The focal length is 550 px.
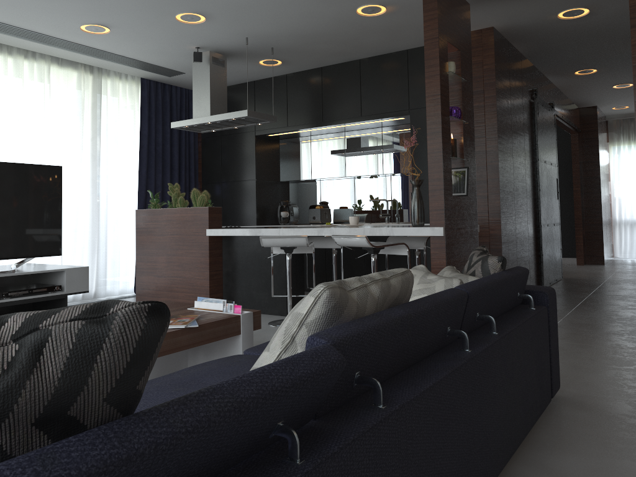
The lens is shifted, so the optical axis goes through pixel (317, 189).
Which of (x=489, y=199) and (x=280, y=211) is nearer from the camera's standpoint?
(x=489, y=199)

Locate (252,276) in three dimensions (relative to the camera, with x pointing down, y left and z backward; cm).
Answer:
(78, 59, -493)

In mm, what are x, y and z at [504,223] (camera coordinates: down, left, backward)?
(314, -1703, -5006)

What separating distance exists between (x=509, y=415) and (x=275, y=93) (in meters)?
5.25

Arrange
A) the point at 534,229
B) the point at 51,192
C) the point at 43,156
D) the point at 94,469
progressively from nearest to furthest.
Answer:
the point at 94,469 → the point at 51,192 → the point at 43,156 → the point at 534,229

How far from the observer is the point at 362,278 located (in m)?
1.37

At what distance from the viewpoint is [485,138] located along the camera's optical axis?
5013 millimetres

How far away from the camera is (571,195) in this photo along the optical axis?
29.5ft

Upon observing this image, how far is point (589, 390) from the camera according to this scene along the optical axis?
2.58m

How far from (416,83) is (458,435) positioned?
4529 mm

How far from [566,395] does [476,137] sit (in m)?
2.93

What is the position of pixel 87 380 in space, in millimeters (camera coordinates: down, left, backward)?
(217, 261, -623)

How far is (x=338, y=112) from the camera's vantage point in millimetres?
6069

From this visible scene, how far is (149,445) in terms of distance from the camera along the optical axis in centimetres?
64

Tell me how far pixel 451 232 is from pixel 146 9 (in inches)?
117

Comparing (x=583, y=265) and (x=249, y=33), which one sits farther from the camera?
(x=583, y=265)

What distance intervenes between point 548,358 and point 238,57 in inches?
175

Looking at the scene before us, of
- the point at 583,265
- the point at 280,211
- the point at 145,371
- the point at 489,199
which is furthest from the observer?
the point at 583,265

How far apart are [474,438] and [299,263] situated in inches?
135

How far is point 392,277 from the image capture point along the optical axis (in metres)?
1.46

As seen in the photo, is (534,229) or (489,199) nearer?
(489,199)

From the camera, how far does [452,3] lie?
4.11 metres

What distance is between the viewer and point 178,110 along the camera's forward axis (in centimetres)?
700
